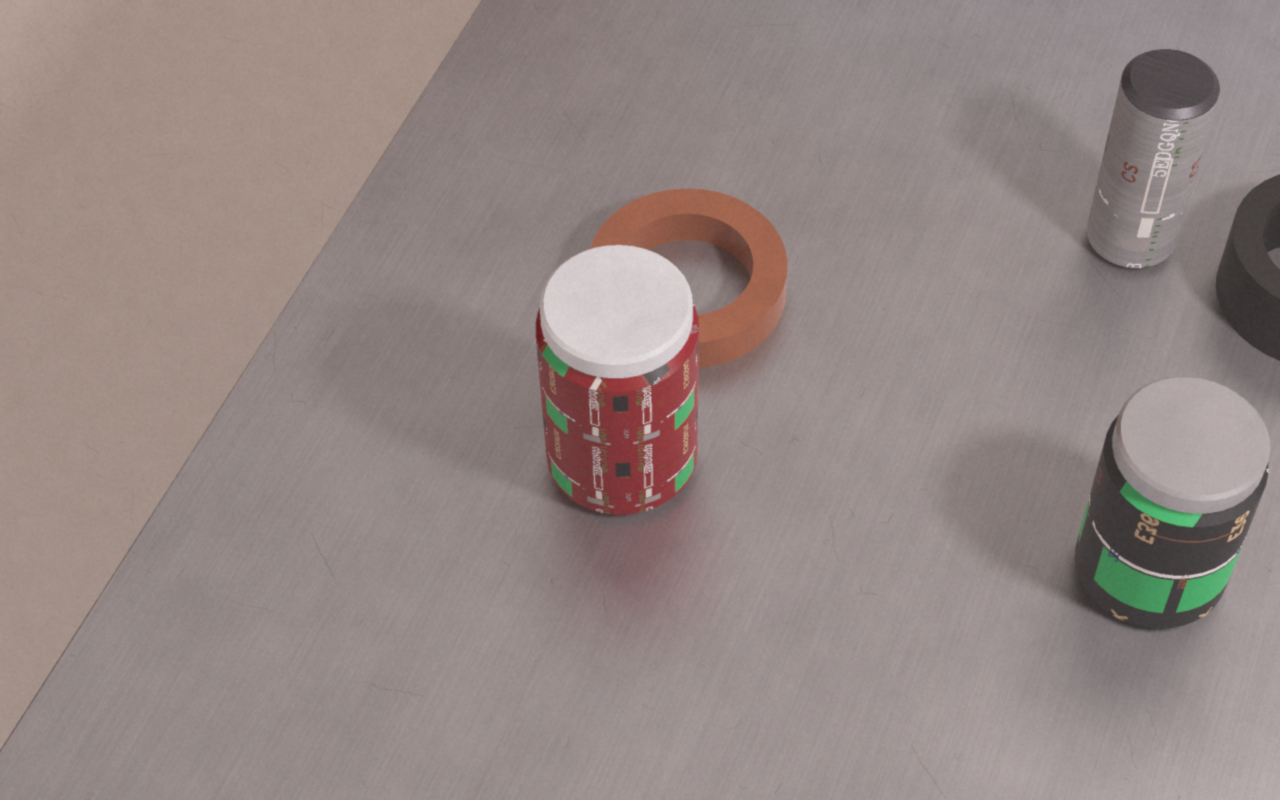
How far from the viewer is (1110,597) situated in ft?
3.67

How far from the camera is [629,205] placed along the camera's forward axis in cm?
127.5

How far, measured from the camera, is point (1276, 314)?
3.958ft

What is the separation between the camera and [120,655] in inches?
44.50

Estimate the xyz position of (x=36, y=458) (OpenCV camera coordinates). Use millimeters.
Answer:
(-550, 53, 1976)

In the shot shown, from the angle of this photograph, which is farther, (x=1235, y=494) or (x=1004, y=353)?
(x=1004, y=353)

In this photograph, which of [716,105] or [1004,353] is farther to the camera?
[716,105]

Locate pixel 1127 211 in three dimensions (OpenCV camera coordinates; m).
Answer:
(0.277, -0.107, 1.231)

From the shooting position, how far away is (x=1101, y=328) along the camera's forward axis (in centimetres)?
124.7

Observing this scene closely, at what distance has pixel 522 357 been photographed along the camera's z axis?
1.24 metres

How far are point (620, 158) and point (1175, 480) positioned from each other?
438 mm

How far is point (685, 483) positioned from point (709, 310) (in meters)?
0.13

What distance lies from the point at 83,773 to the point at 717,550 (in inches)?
13.63

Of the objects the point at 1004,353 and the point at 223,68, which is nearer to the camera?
the point at 1004,353

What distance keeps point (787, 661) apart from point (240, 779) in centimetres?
28.4

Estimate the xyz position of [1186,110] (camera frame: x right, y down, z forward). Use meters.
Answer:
(0.293, -0.155, 1.165)

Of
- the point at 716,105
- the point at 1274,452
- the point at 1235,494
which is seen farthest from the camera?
the point at 716,105

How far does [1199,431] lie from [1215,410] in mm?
16

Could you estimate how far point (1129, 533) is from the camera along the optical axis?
3.511 feet

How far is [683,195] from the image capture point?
1279 mm

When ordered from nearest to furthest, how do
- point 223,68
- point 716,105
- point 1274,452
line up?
point 1274,452
point 716,105
point 223,68

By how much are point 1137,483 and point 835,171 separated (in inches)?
13.79

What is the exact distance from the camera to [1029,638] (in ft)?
3.70
